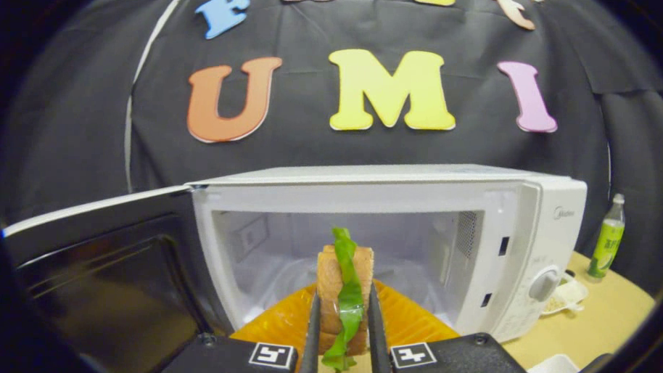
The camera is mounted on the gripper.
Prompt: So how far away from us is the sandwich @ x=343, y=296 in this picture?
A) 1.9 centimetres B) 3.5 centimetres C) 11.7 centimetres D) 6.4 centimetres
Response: C

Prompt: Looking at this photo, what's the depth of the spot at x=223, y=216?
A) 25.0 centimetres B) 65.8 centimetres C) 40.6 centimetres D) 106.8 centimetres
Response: A

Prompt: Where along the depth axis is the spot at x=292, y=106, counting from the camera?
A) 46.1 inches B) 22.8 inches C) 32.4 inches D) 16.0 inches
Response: B

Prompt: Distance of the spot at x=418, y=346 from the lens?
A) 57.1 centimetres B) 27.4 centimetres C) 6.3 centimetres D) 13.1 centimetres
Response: C

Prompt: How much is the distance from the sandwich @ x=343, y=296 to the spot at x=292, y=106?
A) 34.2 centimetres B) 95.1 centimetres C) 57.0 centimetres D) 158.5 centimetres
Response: C

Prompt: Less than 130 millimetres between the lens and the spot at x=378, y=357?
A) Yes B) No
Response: A

